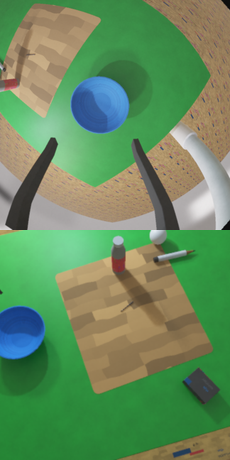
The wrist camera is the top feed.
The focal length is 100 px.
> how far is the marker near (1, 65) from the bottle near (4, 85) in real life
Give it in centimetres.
Close to 19.4 cm.
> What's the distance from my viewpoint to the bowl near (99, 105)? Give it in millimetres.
326 mm or so.
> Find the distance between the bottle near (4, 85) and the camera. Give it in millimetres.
About 204 mm from the camera.
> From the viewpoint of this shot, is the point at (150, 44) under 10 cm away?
no
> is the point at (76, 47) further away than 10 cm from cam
yes
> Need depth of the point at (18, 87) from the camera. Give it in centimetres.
Roughly 28.5 cm from the viewpoint.
